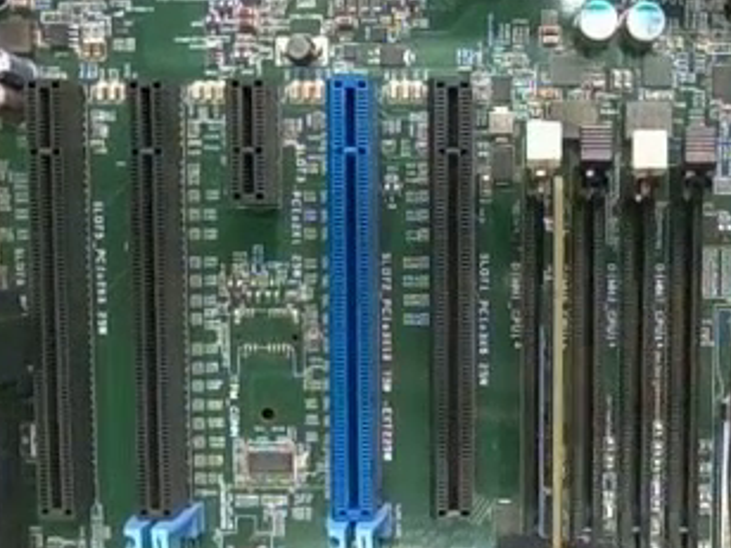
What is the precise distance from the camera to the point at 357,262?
7.66 inches

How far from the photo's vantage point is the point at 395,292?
20.0 centimetres

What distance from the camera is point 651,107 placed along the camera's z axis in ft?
0.607

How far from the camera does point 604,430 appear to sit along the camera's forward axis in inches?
7.64

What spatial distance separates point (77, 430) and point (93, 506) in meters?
0.019

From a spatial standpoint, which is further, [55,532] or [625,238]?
[55,532]

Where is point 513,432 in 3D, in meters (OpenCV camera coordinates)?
(0.032, 0.034, 0.198)

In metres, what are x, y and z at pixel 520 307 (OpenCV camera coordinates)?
(0.033, 0.007, 0.196)

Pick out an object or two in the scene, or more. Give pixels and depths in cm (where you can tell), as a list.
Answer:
- ram (558, 390)
- motherboard (278, 390): 20.6 cm

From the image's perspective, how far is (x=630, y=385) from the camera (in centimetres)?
19.3

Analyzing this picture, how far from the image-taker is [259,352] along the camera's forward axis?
206 millimetres

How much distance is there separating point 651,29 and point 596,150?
0.030 metres

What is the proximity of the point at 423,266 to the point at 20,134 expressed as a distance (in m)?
0.090

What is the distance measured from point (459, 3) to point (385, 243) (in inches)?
2.08

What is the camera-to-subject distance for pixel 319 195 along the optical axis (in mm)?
202

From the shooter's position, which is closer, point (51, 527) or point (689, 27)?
point (689, 27)

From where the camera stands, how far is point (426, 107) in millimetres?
198
